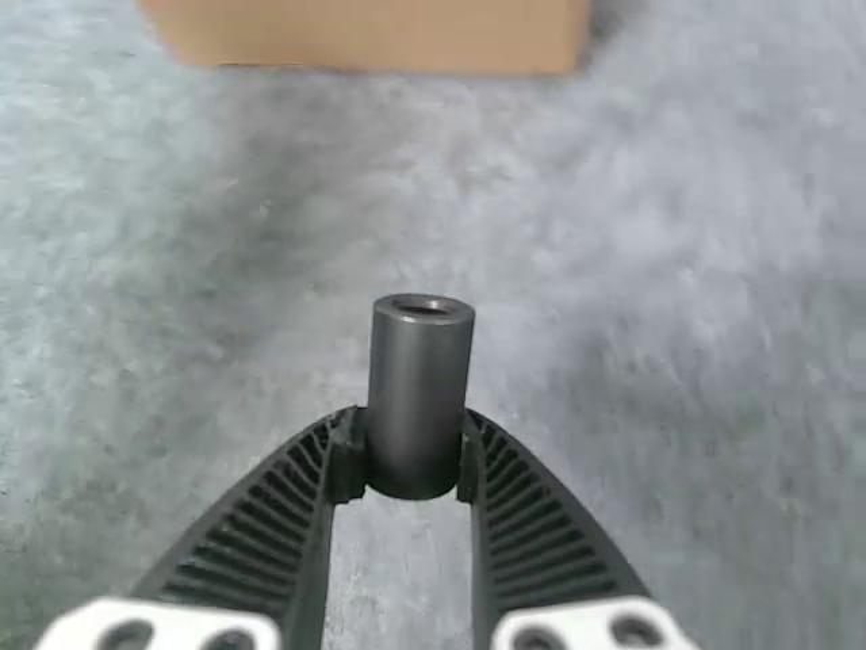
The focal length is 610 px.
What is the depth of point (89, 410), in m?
0.242
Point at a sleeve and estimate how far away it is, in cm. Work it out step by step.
Pixel: (420, 373)
Endpoints: (411, 498), (425, 294)
Size in pixels = √((425 − 411)² + (498 − 294)²) = 204 px
True size ≈ 4.2 cm
Depth = focal length × true size / size in pixels = 610 × 4.2 / 204 = 12.6 cm
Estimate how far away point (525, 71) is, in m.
0.256
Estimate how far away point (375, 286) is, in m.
0.243
